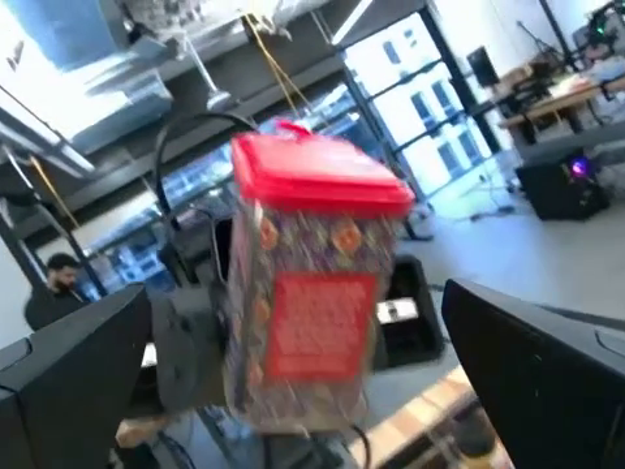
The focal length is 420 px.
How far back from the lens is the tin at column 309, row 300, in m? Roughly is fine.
Somewhere near 0.12 m.
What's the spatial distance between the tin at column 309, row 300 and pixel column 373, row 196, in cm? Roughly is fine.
It's about 3 cm.
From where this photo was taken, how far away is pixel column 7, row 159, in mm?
I'd say 3732 mm.
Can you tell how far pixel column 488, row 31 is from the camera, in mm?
It's roughly 4289 mm from the lens.
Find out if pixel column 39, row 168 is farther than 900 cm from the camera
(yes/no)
No.
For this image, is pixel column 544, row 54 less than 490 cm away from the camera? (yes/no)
Yes.
